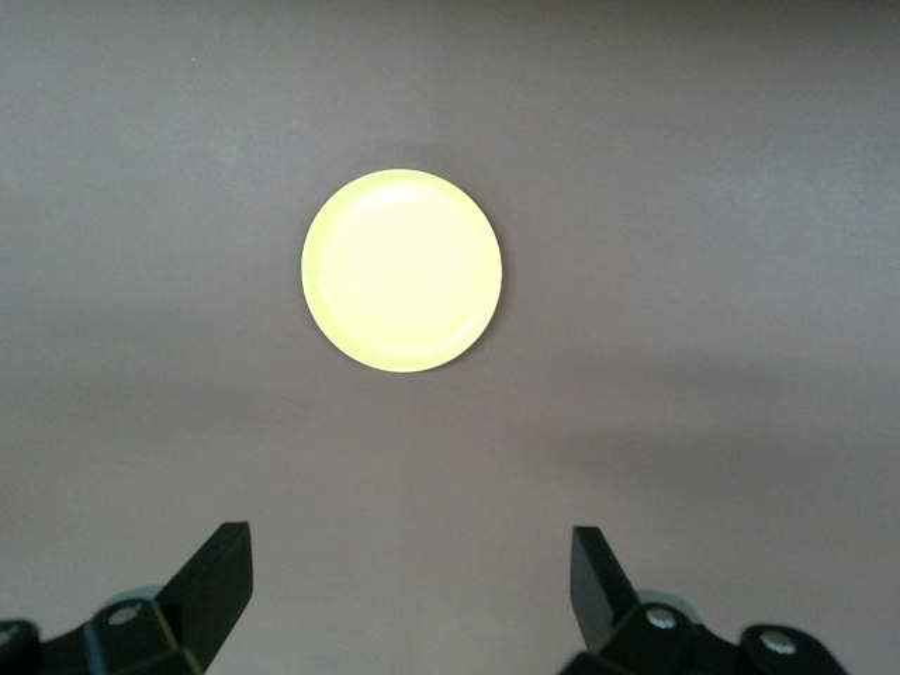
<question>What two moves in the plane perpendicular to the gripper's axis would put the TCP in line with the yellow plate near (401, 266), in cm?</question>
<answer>Left by 3.5 centimeters, up by 8.7 centimeters.</answer>
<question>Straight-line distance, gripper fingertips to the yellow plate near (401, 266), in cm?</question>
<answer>37.3 centimeters.</answer>
